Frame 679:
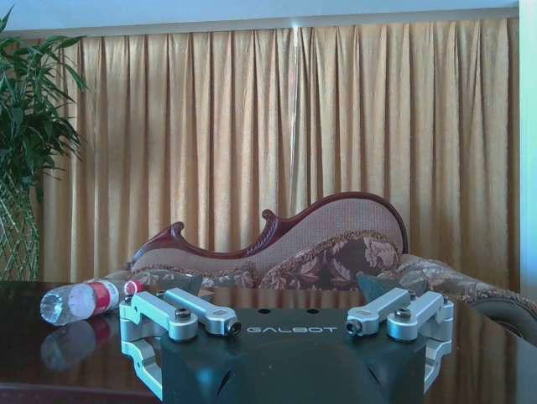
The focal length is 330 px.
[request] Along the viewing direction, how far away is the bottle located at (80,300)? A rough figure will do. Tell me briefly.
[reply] The camera is 2 feet from the bottle located at (80,300).
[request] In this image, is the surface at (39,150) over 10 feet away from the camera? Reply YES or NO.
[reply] NO
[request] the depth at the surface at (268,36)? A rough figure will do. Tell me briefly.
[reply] 8 feet or so.
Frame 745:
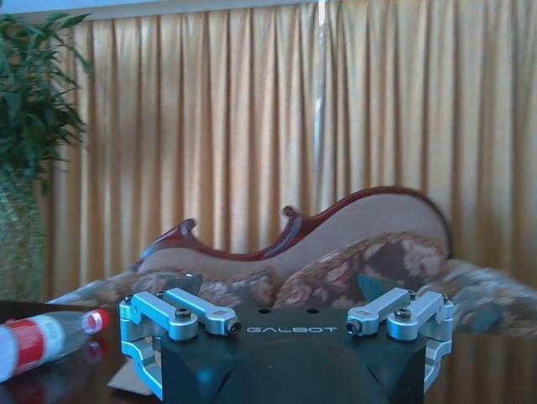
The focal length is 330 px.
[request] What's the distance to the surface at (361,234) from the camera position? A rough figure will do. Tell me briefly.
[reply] 5 feet or so.
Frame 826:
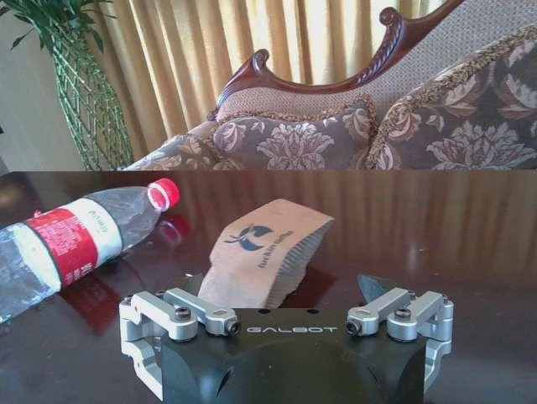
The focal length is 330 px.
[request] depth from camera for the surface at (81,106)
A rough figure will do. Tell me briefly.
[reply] It's 6 feet away.
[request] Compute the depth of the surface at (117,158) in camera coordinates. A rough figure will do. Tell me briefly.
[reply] About 7 feet from the camera.
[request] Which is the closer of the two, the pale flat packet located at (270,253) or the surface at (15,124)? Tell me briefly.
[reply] Should be the pale flat packet located at (270,253).
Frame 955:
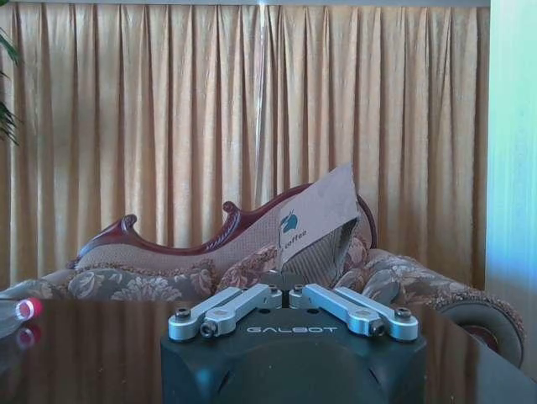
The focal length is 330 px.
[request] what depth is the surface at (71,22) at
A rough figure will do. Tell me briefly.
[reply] That's 8 feet.
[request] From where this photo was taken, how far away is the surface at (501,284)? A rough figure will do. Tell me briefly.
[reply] The depth is 6 feet.
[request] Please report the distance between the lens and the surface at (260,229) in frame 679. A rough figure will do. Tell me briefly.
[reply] It's about 8 feet away.
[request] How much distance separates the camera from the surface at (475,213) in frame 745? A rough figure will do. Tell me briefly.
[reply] 7 feet from the camera.
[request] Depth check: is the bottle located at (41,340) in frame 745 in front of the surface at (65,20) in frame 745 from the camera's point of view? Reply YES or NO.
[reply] YES
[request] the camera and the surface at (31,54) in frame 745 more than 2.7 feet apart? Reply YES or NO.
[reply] YES
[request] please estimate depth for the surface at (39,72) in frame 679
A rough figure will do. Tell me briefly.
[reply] Roughly 7 feet from the viewpoint.
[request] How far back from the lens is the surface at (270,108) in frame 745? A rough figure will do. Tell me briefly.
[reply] 8 feet from the camera.
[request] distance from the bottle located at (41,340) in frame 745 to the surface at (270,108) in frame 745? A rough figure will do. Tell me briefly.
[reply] Looks like 7 feet.
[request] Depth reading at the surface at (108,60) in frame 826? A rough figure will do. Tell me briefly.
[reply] About 8 feet.
